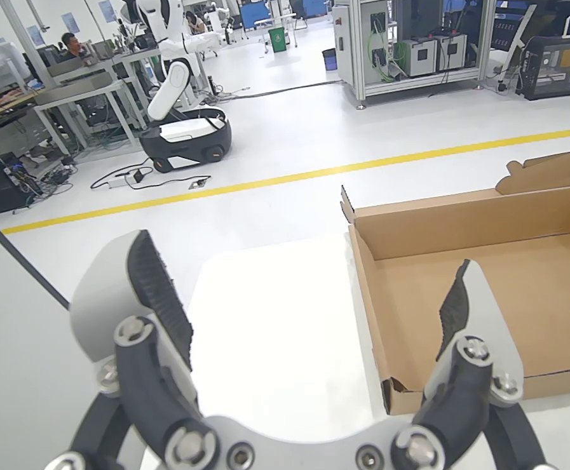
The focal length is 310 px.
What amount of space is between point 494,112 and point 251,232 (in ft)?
7.056

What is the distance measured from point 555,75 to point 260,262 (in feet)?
10.455

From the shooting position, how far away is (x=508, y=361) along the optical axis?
80 mm

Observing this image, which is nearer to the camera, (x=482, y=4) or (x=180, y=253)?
(x=180, y=253)

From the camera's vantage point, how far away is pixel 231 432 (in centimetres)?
5.9

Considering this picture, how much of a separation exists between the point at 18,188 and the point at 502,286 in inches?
139.88

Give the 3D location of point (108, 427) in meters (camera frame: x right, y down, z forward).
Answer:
(-0.043, 0.047, 0.072)

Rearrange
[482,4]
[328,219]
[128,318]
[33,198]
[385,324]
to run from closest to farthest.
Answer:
1. [128,318]
2. [385,324]
3. [328,219]
4. [482,4]
5. [33,198]

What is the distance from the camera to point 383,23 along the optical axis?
262.3 cm

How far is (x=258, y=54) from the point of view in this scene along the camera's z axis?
5.549m

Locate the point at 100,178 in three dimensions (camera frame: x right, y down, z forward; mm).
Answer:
(-1699, -517, 2867)

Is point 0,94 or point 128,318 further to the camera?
point 0,94

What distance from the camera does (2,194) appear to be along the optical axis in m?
2.709

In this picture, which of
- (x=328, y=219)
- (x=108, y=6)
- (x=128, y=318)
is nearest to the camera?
(x=128, y=318)

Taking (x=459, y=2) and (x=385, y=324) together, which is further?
(x=459, y=2)

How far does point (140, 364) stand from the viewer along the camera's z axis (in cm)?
7.4

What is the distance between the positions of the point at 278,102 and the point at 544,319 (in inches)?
141.18

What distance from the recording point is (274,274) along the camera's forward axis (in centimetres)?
44.5

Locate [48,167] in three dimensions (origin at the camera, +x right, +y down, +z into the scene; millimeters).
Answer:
(-2532, -725, 3321)

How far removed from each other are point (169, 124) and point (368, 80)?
184.7cm

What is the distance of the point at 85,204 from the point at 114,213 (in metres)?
0.446

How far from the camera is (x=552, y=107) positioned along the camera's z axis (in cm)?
216.1

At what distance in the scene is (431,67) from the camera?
2.737 metres
